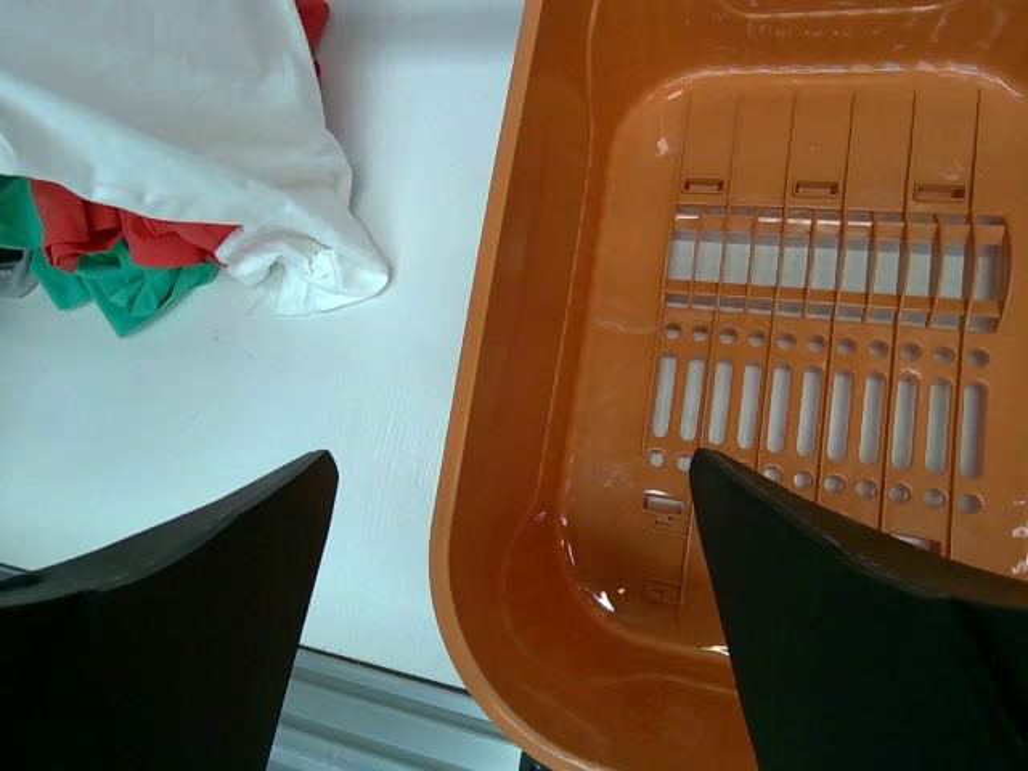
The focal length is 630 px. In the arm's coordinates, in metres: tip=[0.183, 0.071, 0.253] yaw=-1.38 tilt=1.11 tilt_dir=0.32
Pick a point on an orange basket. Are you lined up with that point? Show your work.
Orange basket: at (758, 204)
Spot straight below the gripper: (612, 502)
Offset right in the picture ≈ 0.095 m
Offset up in the picture ≈ 0.174 m
Picture right, in the arm's axes = (cos(yaw), sin(yaw)) = (cos(-1.38), sin(-1.38)) = (0.190, -0.982)
Picture up, in the arm's axes = (-sin(yaw), cos(yaw)) = (0.982, 0.190)
Move = offset right * picture right + offset up * picture up = 0.095 * (0.190, -0.982) + 0.174 * (0.982, 0.190) = (0.189, -0.060) m
Goal = tip + move = (0.183, 0.071) + (0.189, -0.060) = (0.372, 0.011) m
Length of the move = sqrt(0.189^2 + (-0.060)^2) = 0.198 m
Lined up (within 0.02 m)? 0.198 >= 0.02, so no
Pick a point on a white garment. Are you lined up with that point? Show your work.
White garment: at (172, 111)
Spot straight below the gripper: (612, 502)
Offset right in the picture ≈ -0.223 m
Offset up in the picture ≈ 0.213 m
Picture right, in the arm's axes = (cos(yaw), sin(yaw)) = (cos(-1.38), sin(-1.38)) = (0.190, -0.982)
Picture up, in the arm's axes = (-sin(yaw), cos(yaw)) = (0.982, 0.190)
Move = offset right * picture right + offset up * picture up = -0.223 * (0.190, -0.982) + 0.213 * (0.982, 0.190) = (0.167, 0.259) m
Goal = tip + move = (0.183, 0.071) + (0.167, 0.259) = (0.350, 0.330) m
Length of the move = sqrt(0.167^2 + 0.259^2) = 0.308 m
Lined up (within 0.02 m)? 0.308 >= 0.02, so no
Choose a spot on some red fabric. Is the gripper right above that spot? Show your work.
Red fabric: at (81, 225)
Spot straight below the gripper: (612, 502)
Offset right in the picture ≈ -0.352 m
Offset up in the picture ≈ 0.191 m
Picture right, in the arm's axes = (cos(yaw), sin(yaw)) = (cos(-1.38), sin(-1.38)) = (0.190, -0.982)
Picture up, in the arm's axes = (-sin(yaw), cos(yaw)) = (0.982, 0.190)
Move = offset right * picture right + offset up * picture up = -0.352 * (0.190, -0.982) + 0.191 * (0.982, 0.190) = (0.121, 0.382) m
Goal = tip + move = (0.183, 0.071) + (0.121, 0.382) = (0.304, 0.453) m
Length of the move = sqrt(0.121^2 + 0.382^2) = 0.401 m
Lined up (within 0.02 m)? 0.401 >= 0.02, so no
